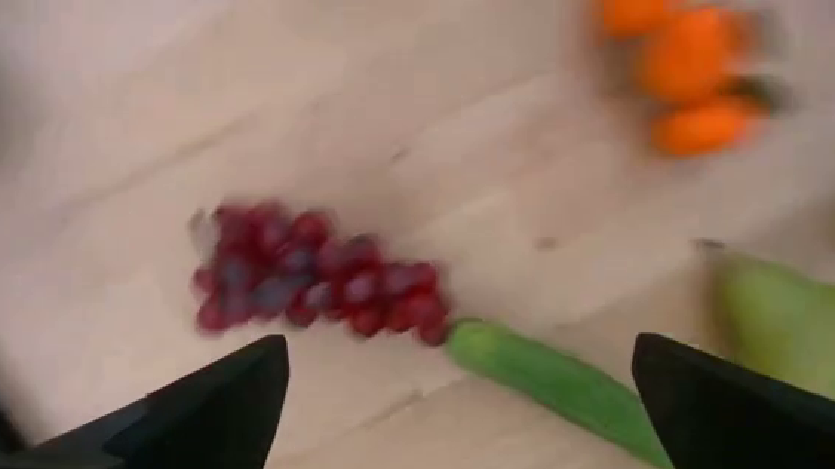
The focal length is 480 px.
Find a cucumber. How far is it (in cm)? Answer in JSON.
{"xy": [494, 353], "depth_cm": 25.4}
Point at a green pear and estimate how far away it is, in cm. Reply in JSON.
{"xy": [807, 327], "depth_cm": 24.9}
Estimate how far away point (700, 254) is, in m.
0.294
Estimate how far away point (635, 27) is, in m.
0.237
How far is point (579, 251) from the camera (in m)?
0.285
